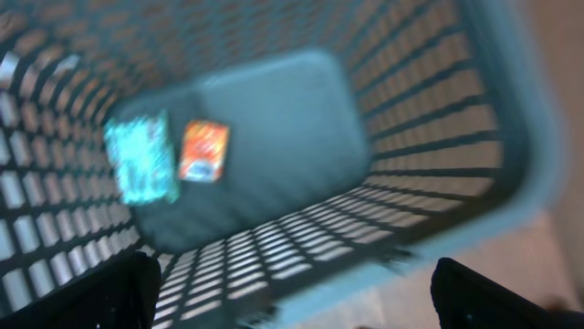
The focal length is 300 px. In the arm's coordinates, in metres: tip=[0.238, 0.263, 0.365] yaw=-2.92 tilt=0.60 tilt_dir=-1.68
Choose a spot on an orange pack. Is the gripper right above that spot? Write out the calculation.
Orange pack: at (205, 133)
Spot straight below the gripper: (240, 214)
Offset right in the image ≈ -0.050 m
Offset up in the image ≈ 0.110 m
Image right, in the arm's axes = (cos(yaw), sin(yaw)) = (cos(-2.92), sin(-2.92)) = (-0.976, -0.220)
Image up, in the arm's axes = (-sin(yaw), cos(yaw)) = (0.220, -0.976)
Move = offset right * image right + offset up * image up = -0.050 * (-0.976, -0.220) + 0.110 * (0.220, -0.976) = (0.073, -0.096) m
New position = tip + move = (0.238, 0.263) + (0.073, -0.096) = (0.311, 0.167) m
Distance to move = sqrt(0.073^2 + (-0.096)^2) = 0.121 m
Lined up (within 0.02 m)? 0.121 >= 0.02, so no
